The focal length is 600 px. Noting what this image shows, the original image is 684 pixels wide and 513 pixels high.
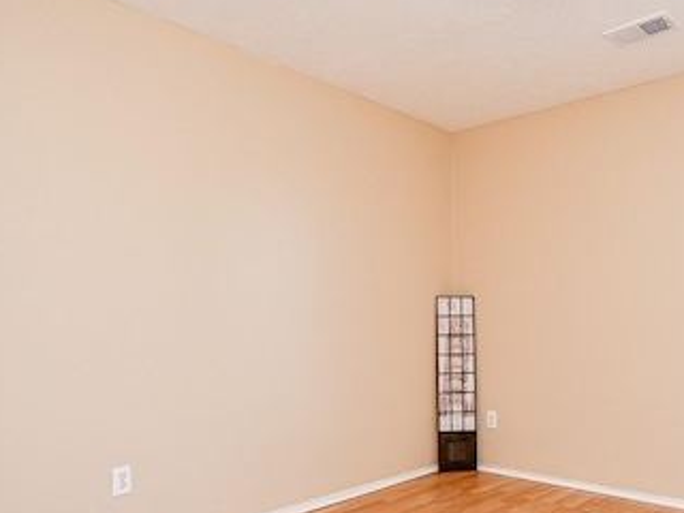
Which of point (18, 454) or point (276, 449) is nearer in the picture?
point (18, 454)

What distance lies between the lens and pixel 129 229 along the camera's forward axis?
9.53 ft

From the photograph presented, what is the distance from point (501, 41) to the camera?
3.11 meters

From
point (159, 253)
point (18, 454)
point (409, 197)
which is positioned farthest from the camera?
point (409, 197)

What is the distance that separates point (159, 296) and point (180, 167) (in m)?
0.63

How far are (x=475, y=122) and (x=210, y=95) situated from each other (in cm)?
198

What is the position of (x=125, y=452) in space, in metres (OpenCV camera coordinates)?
(-0.95, 0.89, 2.79)

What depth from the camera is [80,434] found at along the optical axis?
267 cm

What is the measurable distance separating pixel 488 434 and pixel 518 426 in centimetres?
28

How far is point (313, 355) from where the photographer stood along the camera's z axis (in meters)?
3.55

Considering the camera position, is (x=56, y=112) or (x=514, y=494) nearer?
(x=56, y=112)

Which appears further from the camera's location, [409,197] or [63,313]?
[409,197]

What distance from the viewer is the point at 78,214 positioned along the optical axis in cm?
277

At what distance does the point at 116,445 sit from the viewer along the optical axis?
2765 millimetres

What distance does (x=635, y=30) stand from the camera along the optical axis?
289cm

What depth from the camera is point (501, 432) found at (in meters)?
4.08

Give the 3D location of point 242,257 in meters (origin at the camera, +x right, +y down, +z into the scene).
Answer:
(-0.50, 0.02, 3.28)

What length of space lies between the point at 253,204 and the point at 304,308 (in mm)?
658

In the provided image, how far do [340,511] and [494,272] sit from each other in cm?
197

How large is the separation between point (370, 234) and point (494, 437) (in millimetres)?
1718

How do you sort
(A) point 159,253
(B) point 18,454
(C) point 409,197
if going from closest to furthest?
(B) point 18,454 < (A) point 159,253 < (C) point 409,197

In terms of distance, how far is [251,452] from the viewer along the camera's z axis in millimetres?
3187

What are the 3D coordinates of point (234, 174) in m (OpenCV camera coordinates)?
(-0.53, -0.41, 3.28)
